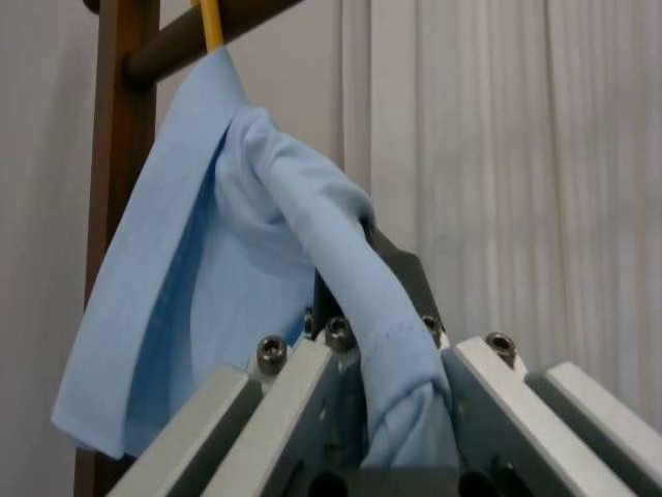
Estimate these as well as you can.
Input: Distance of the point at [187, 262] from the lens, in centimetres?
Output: 17.5 centimetres
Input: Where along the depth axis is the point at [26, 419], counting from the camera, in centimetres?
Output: 30.2 centimetres
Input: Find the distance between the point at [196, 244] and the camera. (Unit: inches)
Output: 6.9 inches
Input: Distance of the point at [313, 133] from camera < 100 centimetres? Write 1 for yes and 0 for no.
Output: 1
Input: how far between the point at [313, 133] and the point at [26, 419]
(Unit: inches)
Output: 19.5 inches
